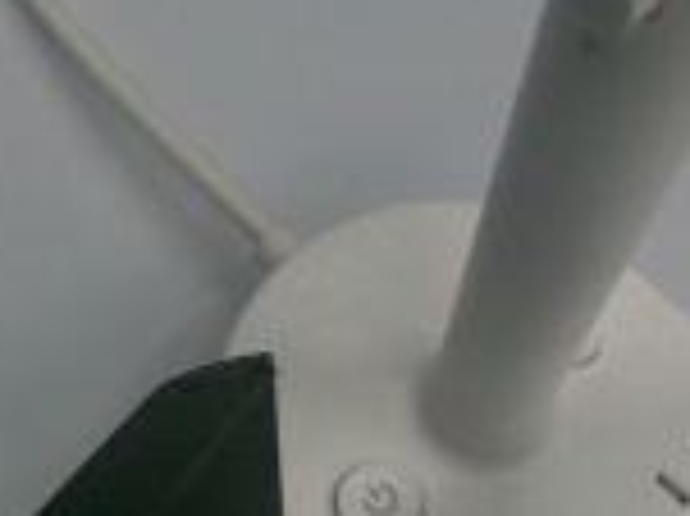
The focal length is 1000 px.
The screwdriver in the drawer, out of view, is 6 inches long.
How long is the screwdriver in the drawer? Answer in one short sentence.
The screwdriver in the drawer is 6 inches long.
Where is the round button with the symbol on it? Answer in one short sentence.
It is on the white rounded base, next to the thick white post.
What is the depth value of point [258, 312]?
7.7 inches
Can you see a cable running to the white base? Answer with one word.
Yes
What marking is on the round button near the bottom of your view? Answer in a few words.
A grey power symbol
